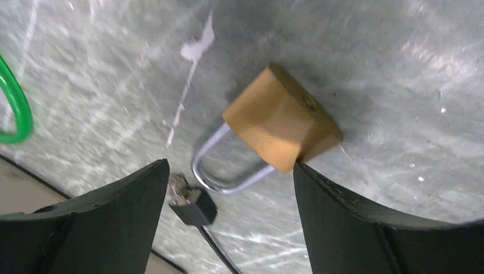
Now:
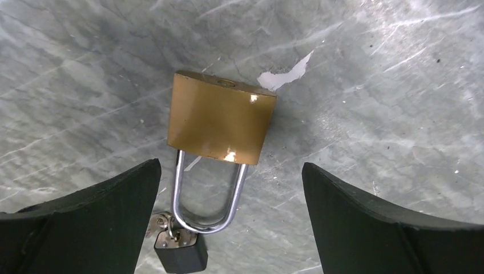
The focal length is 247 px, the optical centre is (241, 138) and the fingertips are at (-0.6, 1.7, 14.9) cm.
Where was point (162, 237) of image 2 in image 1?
[174, 195]
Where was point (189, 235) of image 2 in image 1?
[191, 195]
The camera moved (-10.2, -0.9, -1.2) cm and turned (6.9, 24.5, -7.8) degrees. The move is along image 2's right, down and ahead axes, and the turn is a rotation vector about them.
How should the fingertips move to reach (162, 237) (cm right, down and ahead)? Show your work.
Same point in image 1: (174, 195)
Lens distortion: small
With the camera's turn undone = (174, 195) rotated by (-6.9, -24.5, 7.8) degrees = (17, 226)
Shift in x = 17 − 162 = -145 px
Pixels from centre = 17 − 241 = -224 px
Depth = (focal length × move right − pixels from centre × move ahead) / shift = (247 × (-10.2) − (-224) × (-1.2)) / (-145) = (-2519.4 − 268.8) / (-145) = -2788.2 / (-145) = 19.2 cm
Right of the camera = (x − centre x) × depth / focal length = (162 − 241) × 19.2 / 247 = -6.1 cm
Down from the camera = (y − centre y) × depth / focal length = (237 − 138) × 19.2 / 247 = 7.7 cm
Offset = (right, down, depth) − fingertips = (-6.1, 7.7, 19.2) − (-0.6, 1.7, 14.9) = (-5.5, 6.0, 4.3) cm
Is that point where the fingertips would close? no
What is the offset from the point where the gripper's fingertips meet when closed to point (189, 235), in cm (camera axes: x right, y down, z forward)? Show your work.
Same point in image 1: (191, 195)
Lens distortion: small
With the camera's turn undone = (191, 195) rotated by (-6.9, -24.5, 7.8) degrees = (44, 227)
Shift in x = 44 − 189 = -145 px
Pixels from centre = 44 − 241 = -197 px
Depth = (focal length × move right − pixels from centre × move ahead) / shift = (247 × (-10.2) − (-197) × (-1.2)) / (-145) = (-2519.4 − 236.4) / (-145) = -2755.8 / (-145) = 19.0 cm
Right of the camera = (x − centre x) × depth / focal length = (189 − 241) × 19.0 / 247 = -4.0 cm
Down from the camera = (y − centre y) × depth / focal length = (235 − 138) × 19.0 / 247 = 7.5 cm
Offset = (right, down, depth) − fingertips = (-4.0, 7.5, 19.0) − (-0.6, 1.7, 14.9) = (-3.4, 5.8, 4.1) cm
Is that point where the fingertips would close? no
